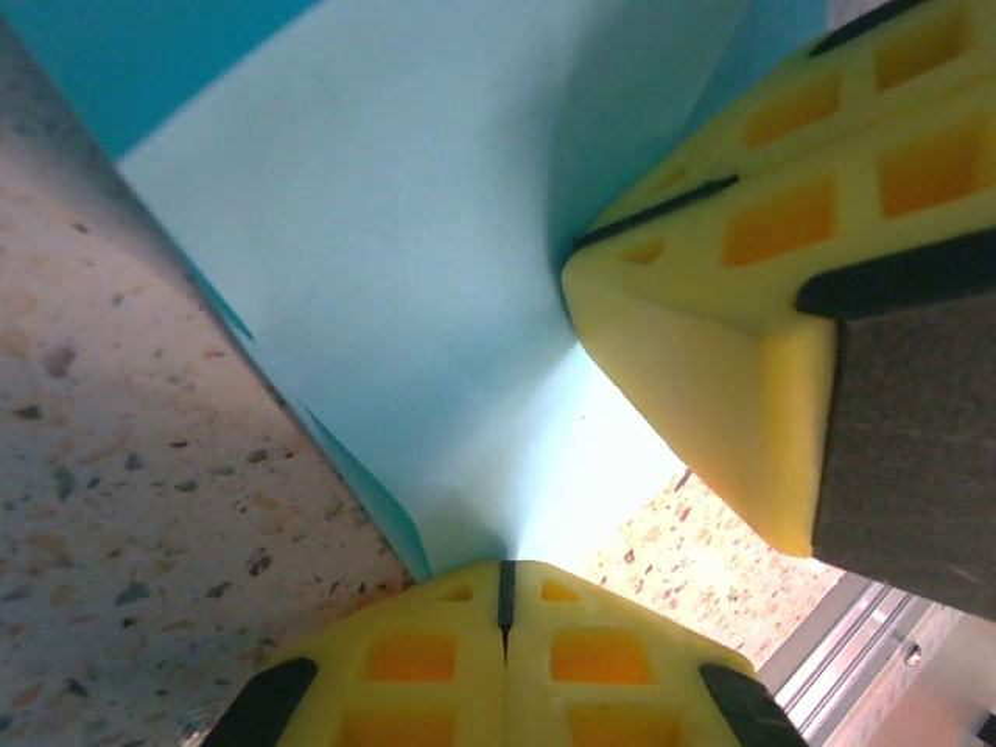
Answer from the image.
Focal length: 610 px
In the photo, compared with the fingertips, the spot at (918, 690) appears lower.
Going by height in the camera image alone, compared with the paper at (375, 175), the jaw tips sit lower.
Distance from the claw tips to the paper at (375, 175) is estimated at 6cm.
